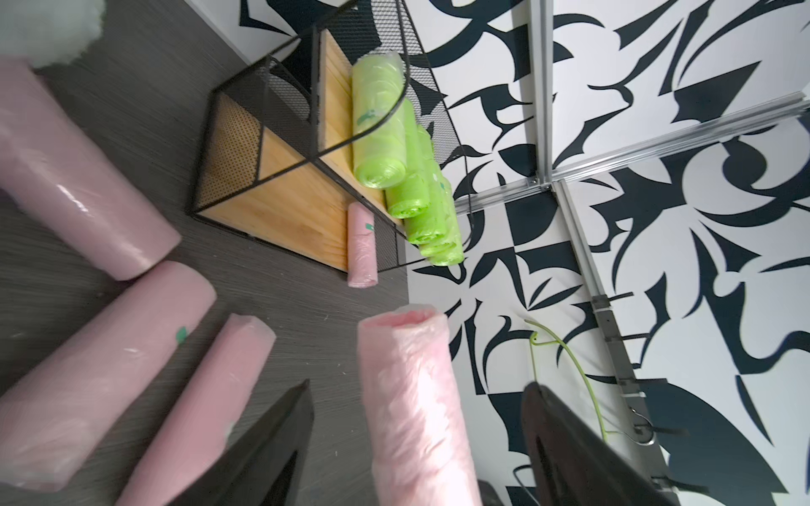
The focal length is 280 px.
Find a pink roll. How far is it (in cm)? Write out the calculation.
Position in the image: (423, 469)
Endpoints: (367, 419), (460, 402)
Span in pixels = √((460 - 367)² + (419 - 402)²) = 95 px
Actual span ≈ 4.9 cm
Depth = focal length × actual span / span in pixels = 280 × 4.9 / 95 = 14.4 cm
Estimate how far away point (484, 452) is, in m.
0.646
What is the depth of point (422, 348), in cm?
13.6
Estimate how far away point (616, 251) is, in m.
0.680
